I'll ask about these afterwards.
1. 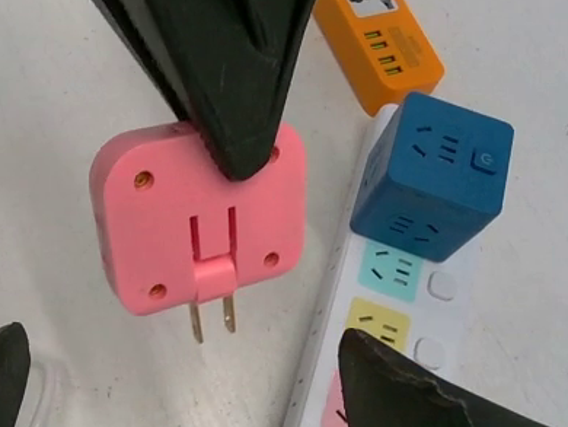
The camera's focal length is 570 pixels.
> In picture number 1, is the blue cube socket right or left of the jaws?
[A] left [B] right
B
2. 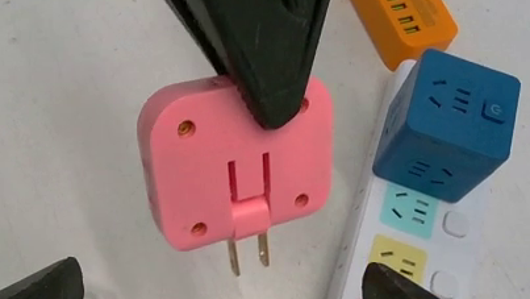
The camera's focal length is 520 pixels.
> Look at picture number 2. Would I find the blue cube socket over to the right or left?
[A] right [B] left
A
